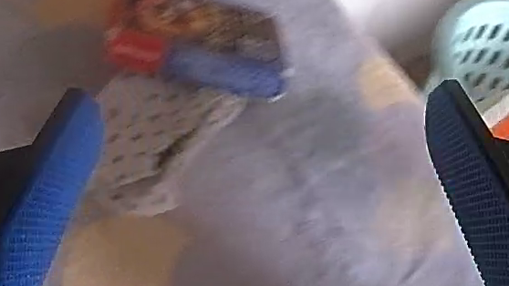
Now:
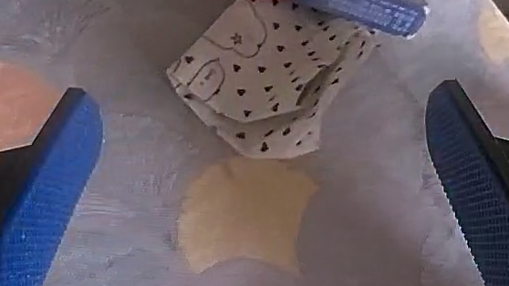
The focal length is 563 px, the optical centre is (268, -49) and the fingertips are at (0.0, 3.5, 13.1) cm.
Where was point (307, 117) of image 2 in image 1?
[167, 180]
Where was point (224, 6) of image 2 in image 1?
[105, 83]
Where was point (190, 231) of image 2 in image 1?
[74, 279]
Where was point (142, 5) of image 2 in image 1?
[34, 86]
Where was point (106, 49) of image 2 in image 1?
[1, 129]
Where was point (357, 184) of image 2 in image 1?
[226, 234]
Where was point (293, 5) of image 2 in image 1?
[166, 78]
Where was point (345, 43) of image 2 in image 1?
[207, 110]
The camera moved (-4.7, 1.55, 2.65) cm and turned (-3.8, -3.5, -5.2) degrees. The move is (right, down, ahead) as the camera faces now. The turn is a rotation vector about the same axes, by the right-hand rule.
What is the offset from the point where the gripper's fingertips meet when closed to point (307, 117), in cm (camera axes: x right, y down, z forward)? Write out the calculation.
Match in image 1: (167, 180)
Lens distortion: too large to triangulate
Depth ≈ 21.1 cm
Right of the camera ≈ 1.5 cm
Down from the camera ≈ 6.5 cm
From the fingertips = (right, down, depth) - fingertips = (1.5, 6.5, 21.1) - (0.0, 3.5, 13.1) = (1.5, 3.0, 8.0) cm
Between the fingers? no
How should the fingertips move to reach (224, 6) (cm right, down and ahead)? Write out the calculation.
Match in image 1: (105, 83)
Lens distortion: too large to triangulate
Depth ≈ 23.5 cm
Right of the camera = (x - centre x) × depth / focal length = (224 - 268) × 23.5 / 563 = -1.8 cm
Down from the camera = (y - centre y) × depth / focal length = (6 - (-49)) × 23.5 / 563 = 2.3 cm
From the fingertips = (right, down, depth) - fingertips = (-1.8, 2.3, 23.5) - (0.0, 3.5, 13.1) = (-1.8, -1.2, 10.4) cm
Between the fingers? no
